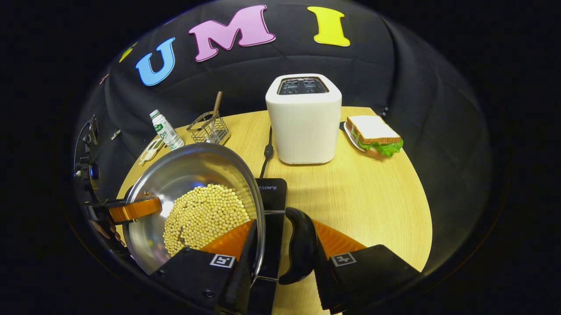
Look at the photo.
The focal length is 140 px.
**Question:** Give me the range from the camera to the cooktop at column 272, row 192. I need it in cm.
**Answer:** 21 cm.

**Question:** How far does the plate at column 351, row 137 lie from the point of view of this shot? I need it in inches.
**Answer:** 12 in.

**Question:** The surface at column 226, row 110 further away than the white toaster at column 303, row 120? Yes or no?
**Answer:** Yes.

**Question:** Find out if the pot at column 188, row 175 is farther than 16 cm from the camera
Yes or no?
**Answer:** Yes.

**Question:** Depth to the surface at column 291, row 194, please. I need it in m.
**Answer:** 0.25 m.

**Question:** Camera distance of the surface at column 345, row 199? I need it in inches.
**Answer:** 9 in.

